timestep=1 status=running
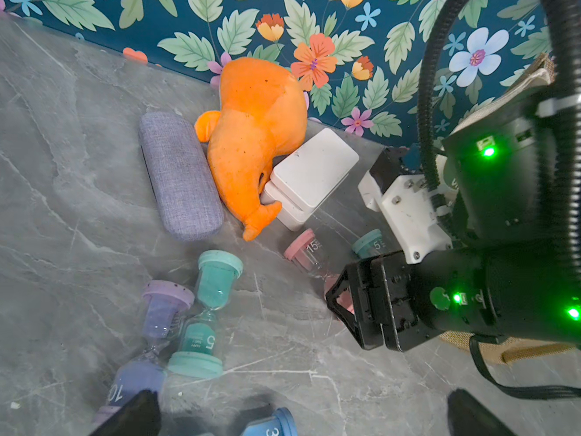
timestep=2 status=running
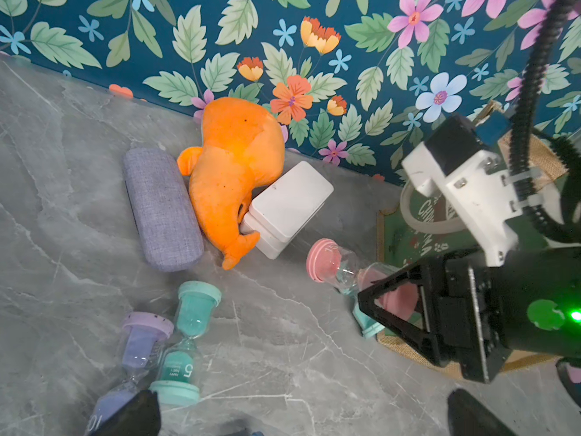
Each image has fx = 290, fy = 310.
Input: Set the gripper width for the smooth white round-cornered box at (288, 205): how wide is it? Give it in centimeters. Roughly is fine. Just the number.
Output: 7
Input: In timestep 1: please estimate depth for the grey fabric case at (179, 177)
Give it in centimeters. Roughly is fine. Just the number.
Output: 30
